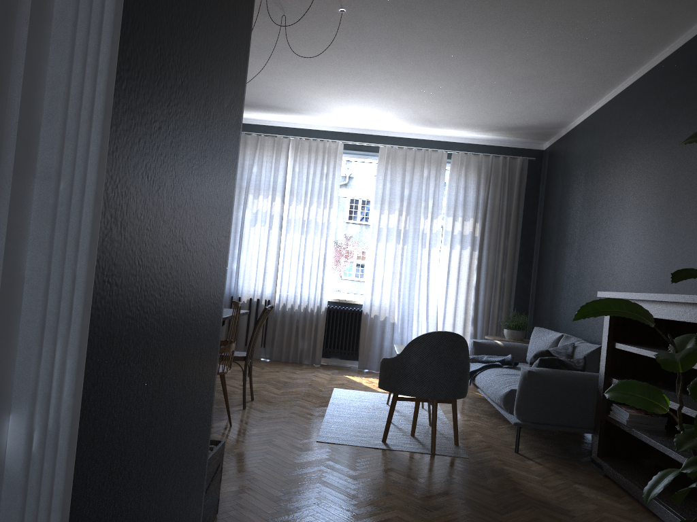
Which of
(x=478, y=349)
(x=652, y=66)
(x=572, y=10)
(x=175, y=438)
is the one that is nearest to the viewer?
(x=175, y=438)

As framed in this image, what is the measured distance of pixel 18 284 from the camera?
0.84m

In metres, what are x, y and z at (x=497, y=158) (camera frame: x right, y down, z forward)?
(1.83, -1.37, 7.40)

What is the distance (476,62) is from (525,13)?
0.97 m

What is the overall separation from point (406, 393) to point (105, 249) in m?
3.12

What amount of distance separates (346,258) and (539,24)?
13.0ft

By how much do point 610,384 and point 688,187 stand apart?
4.56 ft

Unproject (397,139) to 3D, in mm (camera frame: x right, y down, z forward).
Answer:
(614, -1655, 7618)

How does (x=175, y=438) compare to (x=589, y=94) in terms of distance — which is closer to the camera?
(x=175, y=438)

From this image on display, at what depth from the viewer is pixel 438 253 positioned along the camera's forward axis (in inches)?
291

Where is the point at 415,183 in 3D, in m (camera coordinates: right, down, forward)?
(0.83, -1.07, 7.43)

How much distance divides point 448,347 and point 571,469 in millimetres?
1116

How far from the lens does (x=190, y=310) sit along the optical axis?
167 centimetres

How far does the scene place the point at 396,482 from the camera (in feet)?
10.9

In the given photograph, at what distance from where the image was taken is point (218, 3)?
5.42 feet

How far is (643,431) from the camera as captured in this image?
352 centimetres

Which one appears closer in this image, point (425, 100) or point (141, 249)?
point (141, 249)

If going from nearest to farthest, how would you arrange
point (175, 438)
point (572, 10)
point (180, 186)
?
point (180, 186), point (175, 438), point (572, 10)

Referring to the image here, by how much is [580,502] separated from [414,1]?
10.8ft

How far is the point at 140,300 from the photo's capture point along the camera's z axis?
4.24 feet

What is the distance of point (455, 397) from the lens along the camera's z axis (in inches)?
158

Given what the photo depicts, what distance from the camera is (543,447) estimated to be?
441 centimetres

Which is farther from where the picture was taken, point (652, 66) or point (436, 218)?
point (436, 218)
